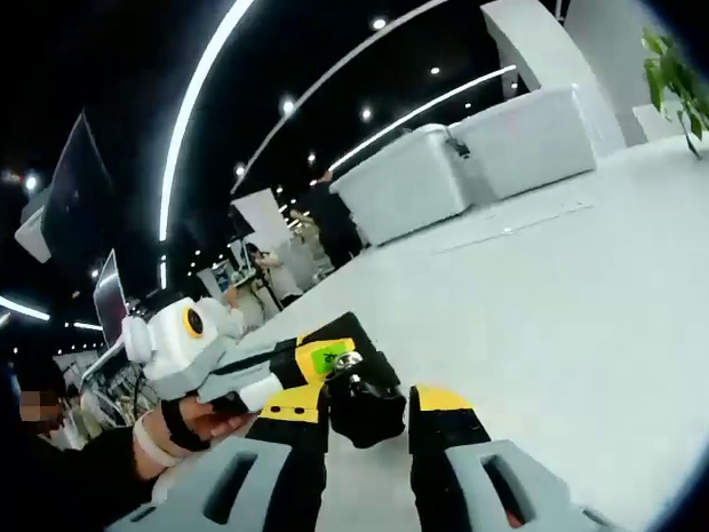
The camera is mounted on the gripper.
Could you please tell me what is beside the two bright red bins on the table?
The two bins are actually white or pale grey, and a green plant is to their right.

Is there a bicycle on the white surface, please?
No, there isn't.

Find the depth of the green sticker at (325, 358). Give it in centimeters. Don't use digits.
Sixteen centimetres.

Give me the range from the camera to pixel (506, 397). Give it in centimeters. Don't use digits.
Nine centimetres.

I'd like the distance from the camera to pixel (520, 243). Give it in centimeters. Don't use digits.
Twenty-six centimetres.

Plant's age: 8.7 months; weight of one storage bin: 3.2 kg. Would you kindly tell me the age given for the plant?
8.7 months

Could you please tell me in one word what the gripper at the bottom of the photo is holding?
Nothing

